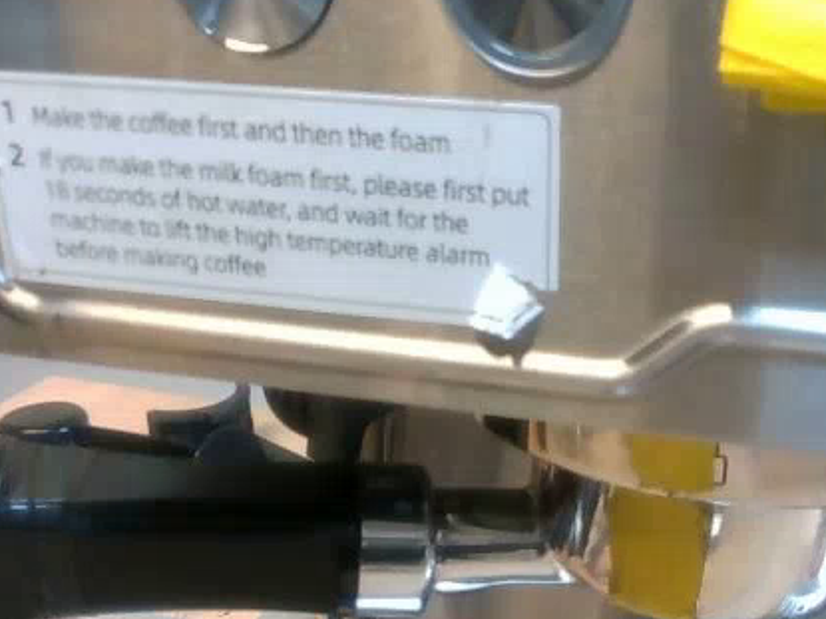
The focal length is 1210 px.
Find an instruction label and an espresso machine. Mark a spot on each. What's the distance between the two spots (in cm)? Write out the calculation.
Instruction label: at (267, 190), depth ≈ 14.5 cm
Espresso machine: at (805, 369), depth ≈ 13.8 cm
Gap across the image ≈ 6.6 cm
Depth gap = 14.5 - 13.8 = 0.7 cm
Distance = √(gap across the image² + depth gap²) = √(6.6² + 0.7²) = 6.6 cm
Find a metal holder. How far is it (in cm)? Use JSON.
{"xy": [775, 562], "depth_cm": 18.6}
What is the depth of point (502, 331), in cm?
14.4
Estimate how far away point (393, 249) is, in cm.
14.4
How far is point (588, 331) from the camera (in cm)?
14.3
